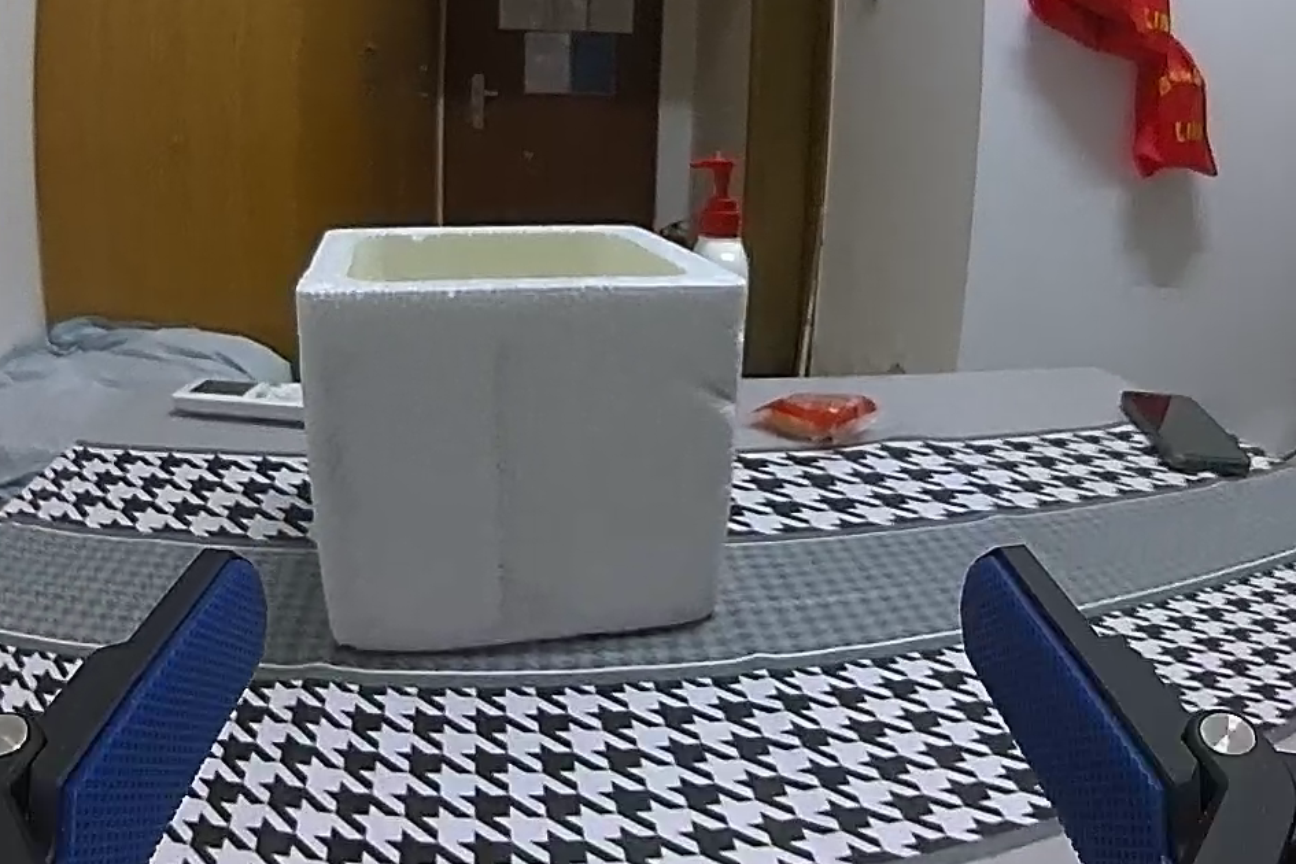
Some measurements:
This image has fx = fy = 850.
(1) Does the white foam box at (520, 438) have a width above 70 mm?
Solution: yes
(2) Is the white remote sitting left or right of the small red soft packet in the photo?
Solution: left
(3) The white remote is the target. Does the white foam box at (520, 438) need to go farther from the camera or closer to it to reach it? Answer with one word.
Solution: farther
